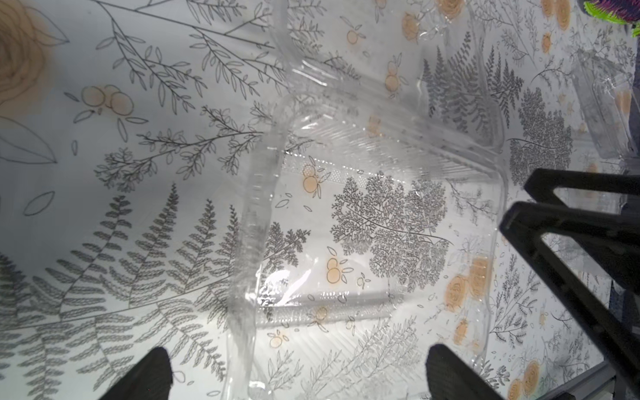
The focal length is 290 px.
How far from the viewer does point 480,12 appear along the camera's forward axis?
0.877 ft

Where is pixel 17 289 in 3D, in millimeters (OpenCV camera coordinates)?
(-121, 33, 106)

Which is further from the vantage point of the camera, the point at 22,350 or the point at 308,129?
the point at 308,129

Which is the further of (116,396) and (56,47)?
(56,47)

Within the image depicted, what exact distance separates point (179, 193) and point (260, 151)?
0.048m

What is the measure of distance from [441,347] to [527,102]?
32.2 cm

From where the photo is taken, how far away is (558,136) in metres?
0.374

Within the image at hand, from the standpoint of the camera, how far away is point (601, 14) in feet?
1.262

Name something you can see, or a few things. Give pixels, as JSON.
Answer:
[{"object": "open clear container", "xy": [369, 241]}]

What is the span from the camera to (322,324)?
0.638 feet

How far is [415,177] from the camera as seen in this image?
0.772ft

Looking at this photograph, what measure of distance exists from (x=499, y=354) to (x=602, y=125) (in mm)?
352

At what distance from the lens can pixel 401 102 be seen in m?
0.221

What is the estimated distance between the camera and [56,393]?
11.6cm

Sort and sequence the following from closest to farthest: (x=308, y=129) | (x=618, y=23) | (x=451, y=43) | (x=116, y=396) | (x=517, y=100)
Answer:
(x=116, y=396)
(x=308, y=129)
(x=451, y=43)
(x=517, y=100)
(x=618, y=23)

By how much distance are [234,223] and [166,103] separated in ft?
0.214

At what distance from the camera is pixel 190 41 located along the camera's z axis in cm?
13.6

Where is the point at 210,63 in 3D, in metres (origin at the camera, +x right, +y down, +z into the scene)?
(-0.055, -0.065, 0.142)
